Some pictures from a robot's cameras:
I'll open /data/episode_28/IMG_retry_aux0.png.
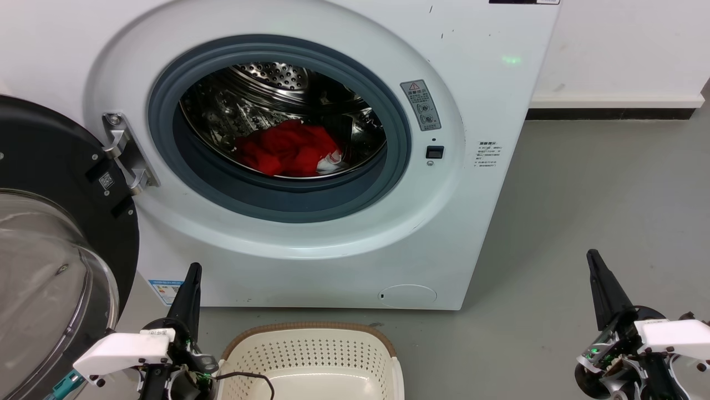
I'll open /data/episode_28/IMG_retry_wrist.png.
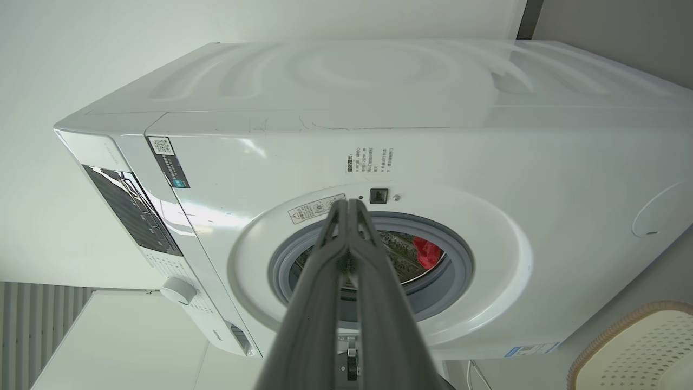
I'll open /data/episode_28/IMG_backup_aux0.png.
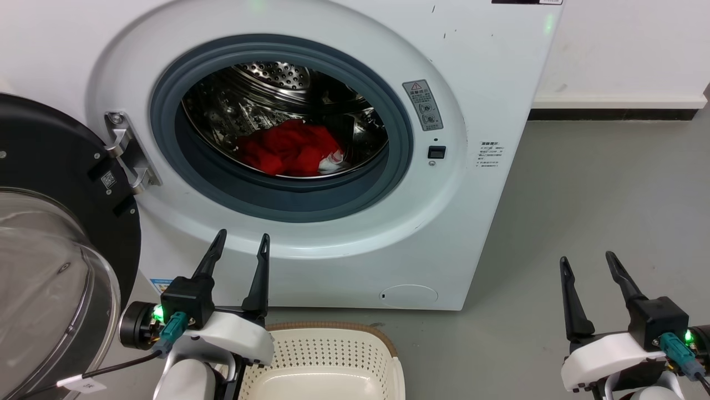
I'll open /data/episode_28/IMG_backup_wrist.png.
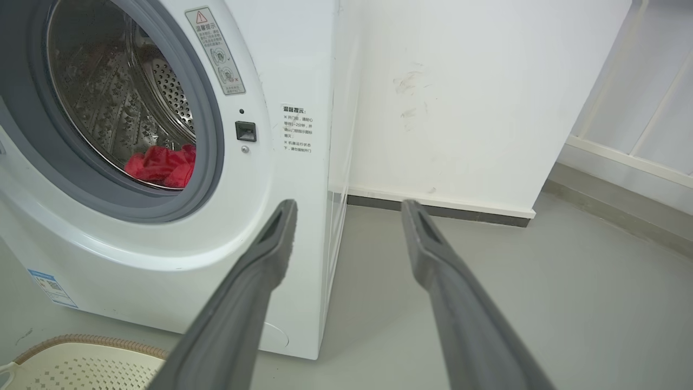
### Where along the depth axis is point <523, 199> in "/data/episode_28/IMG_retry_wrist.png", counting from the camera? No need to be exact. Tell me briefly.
31 cm, roughly.

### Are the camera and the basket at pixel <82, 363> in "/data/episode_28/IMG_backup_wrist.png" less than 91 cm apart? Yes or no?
yes

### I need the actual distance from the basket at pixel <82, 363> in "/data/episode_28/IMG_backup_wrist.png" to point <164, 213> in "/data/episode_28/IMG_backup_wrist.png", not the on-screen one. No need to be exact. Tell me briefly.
Looks like 31 cm.

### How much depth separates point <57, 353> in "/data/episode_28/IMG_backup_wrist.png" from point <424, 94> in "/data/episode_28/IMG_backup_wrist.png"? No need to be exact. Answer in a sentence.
Point <424, 94> in "/data/episode_28/IMG_backup_wrist.png" is 40 cm farther back.

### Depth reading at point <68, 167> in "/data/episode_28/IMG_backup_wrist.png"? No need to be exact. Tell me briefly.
Around 40 cm.

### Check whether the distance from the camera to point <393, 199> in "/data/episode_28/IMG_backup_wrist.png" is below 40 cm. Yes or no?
no

